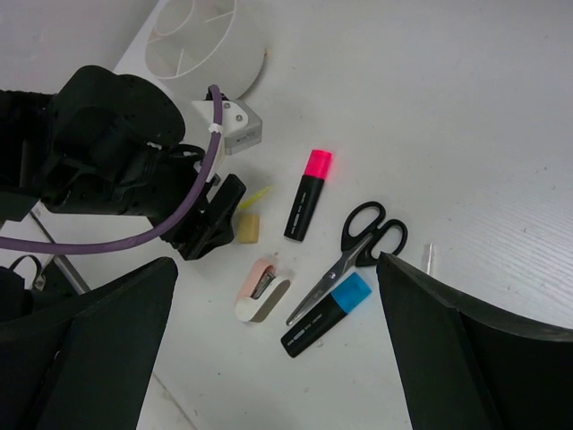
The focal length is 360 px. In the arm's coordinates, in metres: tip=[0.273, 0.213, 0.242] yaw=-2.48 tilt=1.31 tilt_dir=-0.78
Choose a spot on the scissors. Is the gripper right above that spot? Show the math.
Scissors: at (356, 248)
Spot straight below the gripper: (384, 319)
Gap right in the picture ≈ -0.019 m
Gap up in the picture ≈ 0.069 m
Picture right, in the arm's axes = (cos(yaw), sin(yaw)) = (cos(-2.48), sin(-2.48)) = (-0.789, -0.614)
Picture up, in the arm's axes = (-sin(yaw), cos(yaw)) = (0.614, -0.789)
Move = gap right × picture right + gap up × picture up = -0.019 × (-0.789, -0.614) + 0.069 × (0.614, -0.789) = (0.057, -0.043) m
New position = tip + move = (0.273, 0.213) + (0.057, -0.043) = (0.330, 0.170) m
Length of the move = √(0.057² + (-0.043)²) = 0.071 m
Lined up (within 0.02 m)? 0.071 ≥ 0.02, so no
